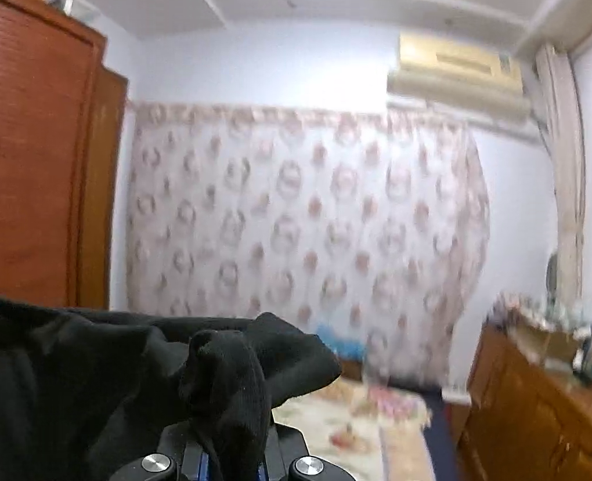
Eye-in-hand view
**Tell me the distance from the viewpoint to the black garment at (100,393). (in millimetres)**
130 mm

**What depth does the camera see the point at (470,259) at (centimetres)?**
191.6 cm

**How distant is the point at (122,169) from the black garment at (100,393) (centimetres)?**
247.0 cm

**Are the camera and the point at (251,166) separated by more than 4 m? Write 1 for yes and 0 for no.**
0

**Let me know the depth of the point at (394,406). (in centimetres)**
125.0 cm

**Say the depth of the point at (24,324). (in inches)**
6.0 in

